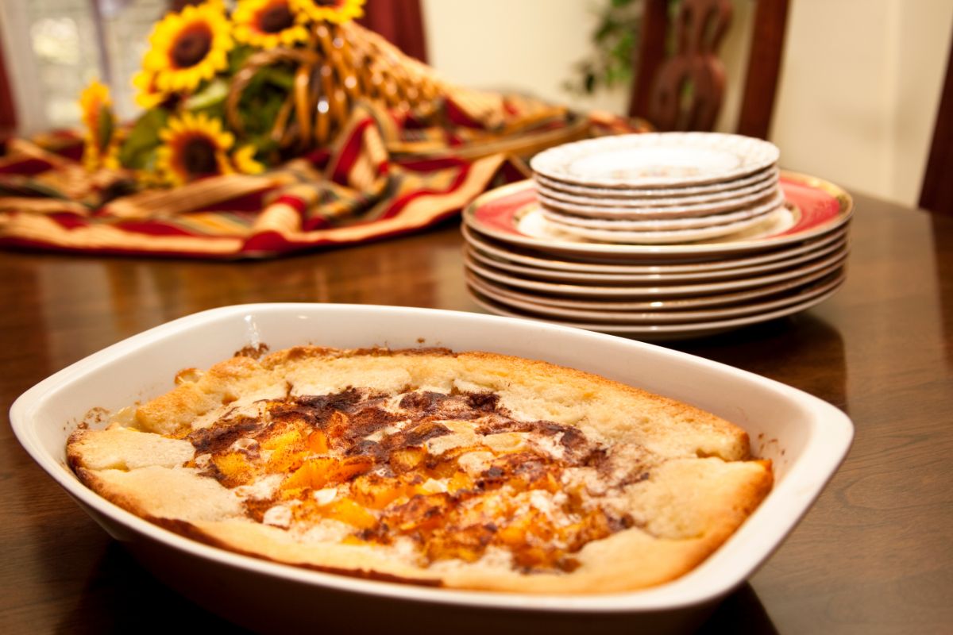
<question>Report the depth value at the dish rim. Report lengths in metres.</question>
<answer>Approx. 0.577 m.</answer>
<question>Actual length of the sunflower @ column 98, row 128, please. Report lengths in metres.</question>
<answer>Approx. 0.088 m.</answer>
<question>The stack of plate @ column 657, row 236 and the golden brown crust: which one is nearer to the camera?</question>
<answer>The golden brown crust.</answer>
